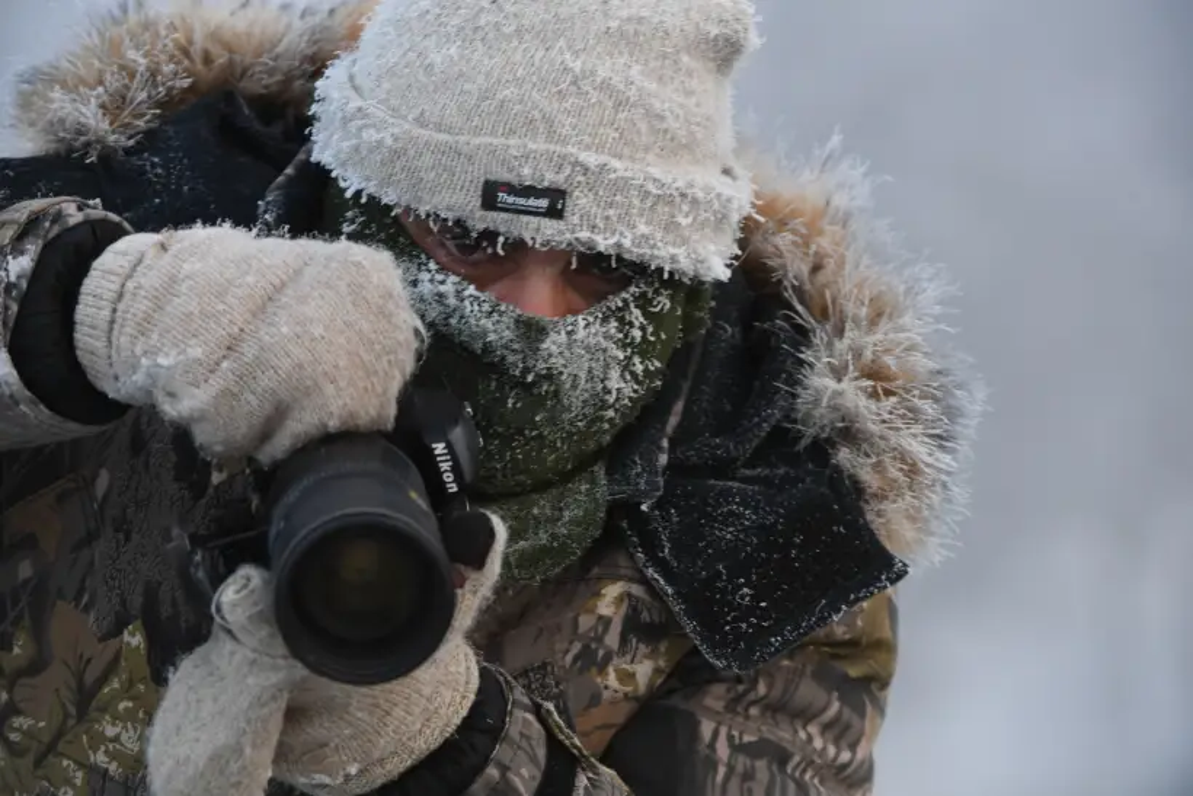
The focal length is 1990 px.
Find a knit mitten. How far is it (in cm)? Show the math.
Location: (249, 335)
Edges: (77, 317), (415, 355)
Size in pixels = √((415 − 77)² + (355 − 317)²) = 340 px
True size ≈ 15.7 cm
Depth = focal length × true size ÷ size in pixels = 1990 × 15.7 ÷ 340 = 91.9 cm
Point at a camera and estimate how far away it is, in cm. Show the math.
Location: (365, 542)
Edges: (293, 655), (461, 402)
Size in pixels = √((461 − 293)² + (655 − 402)²) = 304 px
True size ≈ 13.4 cm
Depth = focal length × true size ÷ size in pixels = 1990 × 13.4 ÷ 304 = 87.7 cm
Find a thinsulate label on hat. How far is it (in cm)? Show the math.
Location: (523, 200)
Edges: (480, 194), (566, 204)
Size in pixels = √((566 − 480)² + (204 − 194)²) = 87 px
True size ≈ 5.1 cm
Depth = focal length × true size ÷ size in pixels = 1990 × 5.1 ÷ 87 = 116.7 cm
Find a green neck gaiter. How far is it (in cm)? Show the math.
Location: (536, 386)
Edges: (335, 188), (603, 526)
Size in pixels = √((603 − 335)² + (526 − 188)²) = 431 px
True size ≈ 26.1 cm
Depth = focal length × true size ÷ size in pixels = 1990 × 26.1 ÷ 431 = 120.5 cm
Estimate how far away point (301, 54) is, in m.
1.327
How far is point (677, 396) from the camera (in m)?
1.289
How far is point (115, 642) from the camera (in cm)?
113.7
